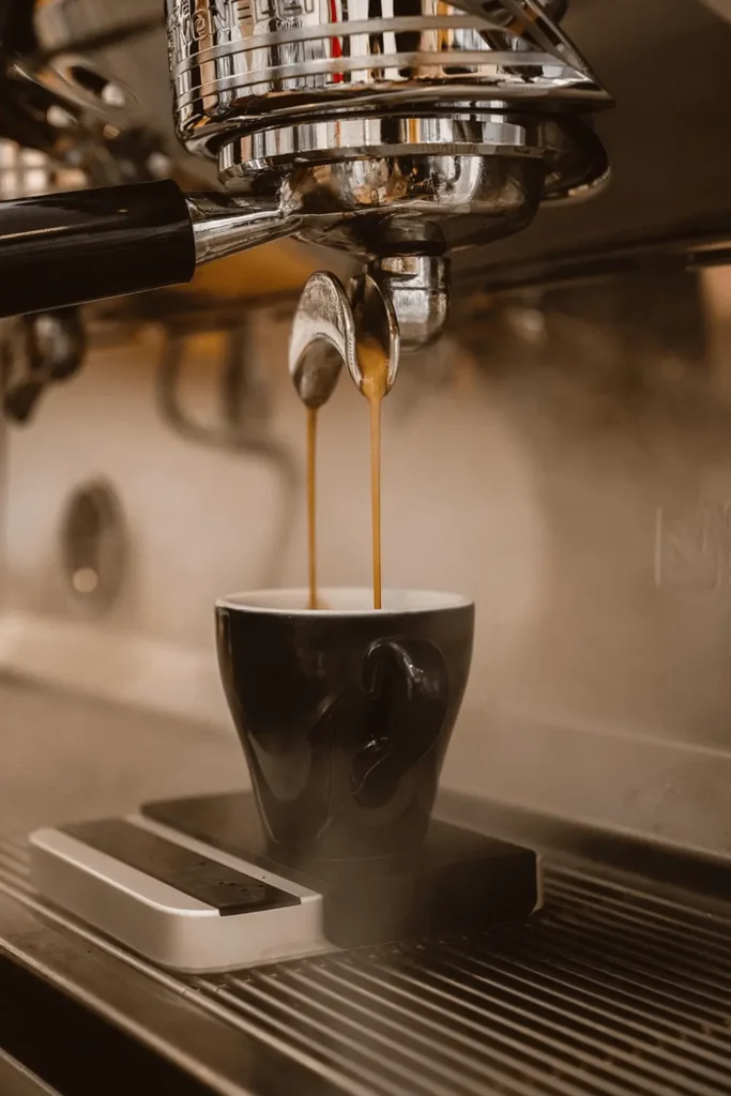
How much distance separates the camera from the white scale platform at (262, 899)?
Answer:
564 mm
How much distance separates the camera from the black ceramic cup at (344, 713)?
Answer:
569 mm
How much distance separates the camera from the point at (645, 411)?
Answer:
652 mm
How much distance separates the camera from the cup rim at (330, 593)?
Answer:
642 mm
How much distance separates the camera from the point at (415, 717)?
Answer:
571 mm
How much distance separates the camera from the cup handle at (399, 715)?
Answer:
569 mm
